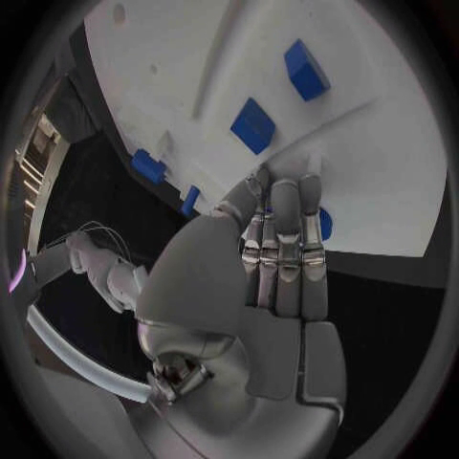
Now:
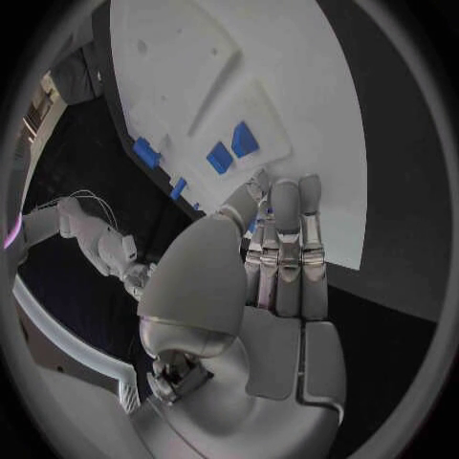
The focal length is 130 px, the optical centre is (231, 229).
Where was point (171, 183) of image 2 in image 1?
[182, 196]
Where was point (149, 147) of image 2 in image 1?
[149, 157]
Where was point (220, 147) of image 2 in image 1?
[252, 110]
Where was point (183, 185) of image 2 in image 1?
[195, 196]
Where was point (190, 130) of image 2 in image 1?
[198, 106]
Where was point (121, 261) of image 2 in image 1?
[134, 295]
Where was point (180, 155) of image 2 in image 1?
[187, 156]
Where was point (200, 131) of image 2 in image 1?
[212, 104]
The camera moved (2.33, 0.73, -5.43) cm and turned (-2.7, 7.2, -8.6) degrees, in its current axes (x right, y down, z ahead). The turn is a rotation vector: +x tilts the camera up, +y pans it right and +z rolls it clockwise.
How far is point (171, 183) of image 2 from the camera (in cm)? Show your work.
Match in image 1: (182, 196)
Lens distortion: too large to triangulate
Depth ≈ 32.8 cm
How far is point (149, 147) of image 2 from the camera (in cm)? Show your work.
Match in image 1: (149, 157)
Lens distortion: too large to triangulate
Depth ≈ 22.4 cm
